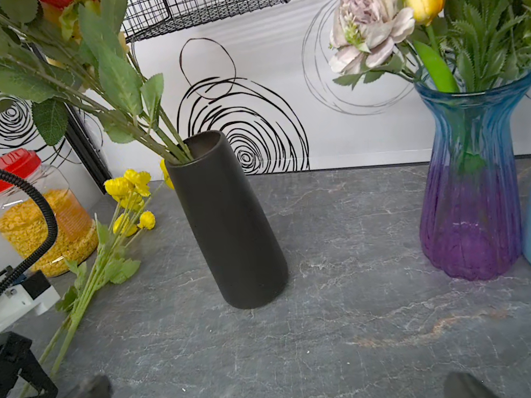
In the camera's view, which direction should the gripper travel to reach the black vase, left or right?
Answer: left
Hand placement for shoving the black vase away from the gripper: right or left side of it, from the camera's view?
Answer: right
